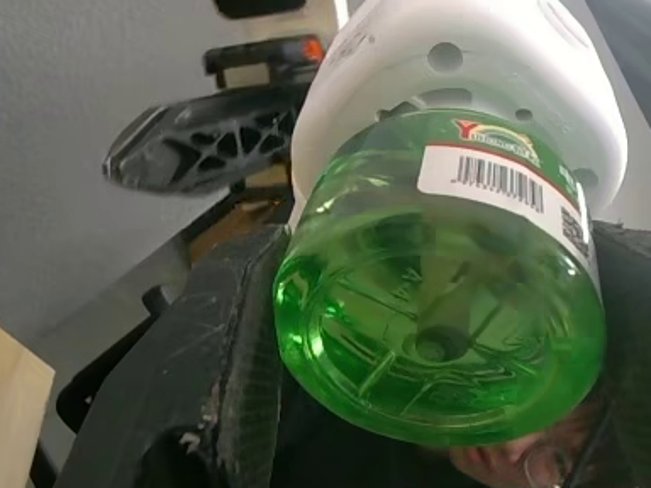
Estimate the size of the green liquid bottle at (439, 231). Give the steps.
True size ~ 4.7 cm
Edges: (439, 110), (439, 444)
Apparent size = 444 - 110 = 334 px
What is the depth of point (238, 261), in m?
0.083
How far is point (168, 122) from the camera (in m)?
0.203
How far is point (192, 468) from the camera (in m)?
0.060
